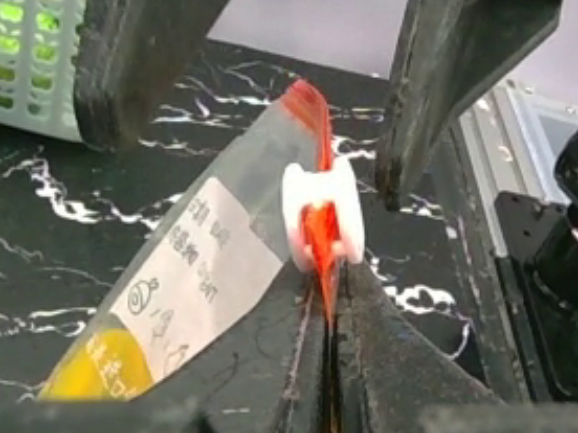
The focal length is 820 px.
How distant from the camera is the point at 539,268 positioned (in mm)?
572

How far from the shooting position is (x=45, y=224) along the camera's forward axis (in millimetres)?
496

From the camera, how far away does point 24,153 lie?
1.758ft

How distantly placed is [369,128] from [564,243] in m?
0.20

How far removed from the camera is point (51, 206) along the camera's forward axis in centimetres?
50.8

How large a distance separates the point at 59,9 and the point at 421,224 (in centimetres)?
29.3

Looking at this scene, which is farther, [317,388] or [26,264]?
[26,264]

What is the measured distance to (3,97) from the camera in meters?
0.52

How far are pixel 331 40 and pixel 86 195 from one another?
0.32 metres

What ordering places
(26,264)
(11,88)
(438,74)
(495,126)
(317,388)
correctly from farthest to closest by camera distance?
(495,126) > (11,88) > (26,264) > (438,74) > (317,388)

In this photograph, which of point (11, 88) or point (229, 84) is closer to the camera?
point (11, 88)

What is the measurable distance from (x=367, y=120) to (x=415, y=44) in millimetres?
566

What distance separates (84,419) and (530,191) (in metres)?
0.68

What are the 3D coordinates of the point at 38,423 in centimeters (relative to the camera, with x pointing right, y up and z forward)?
(-1.0, -0.8, 3.5)

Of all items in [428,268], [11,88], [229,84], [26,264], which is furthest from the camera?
[229,84]

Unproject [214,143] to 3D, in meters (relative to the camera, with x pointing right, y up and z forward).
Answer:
(-0.054, 0.054, 0.603)

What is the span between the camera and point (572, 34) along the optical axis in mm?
770

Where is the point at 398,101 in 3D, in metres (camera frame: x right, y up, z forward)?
(0.017, 0.018, 0.128)

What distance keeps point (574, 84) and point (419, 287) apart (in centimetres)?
37.4

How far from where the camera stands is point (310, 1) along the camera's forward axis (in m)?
0.73

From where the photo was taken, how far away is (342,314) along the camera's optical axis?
111 mm

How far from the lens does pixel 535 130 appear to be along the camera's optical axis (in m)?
0.76

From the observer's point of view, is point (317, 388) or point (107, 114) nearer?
point (317, 388)
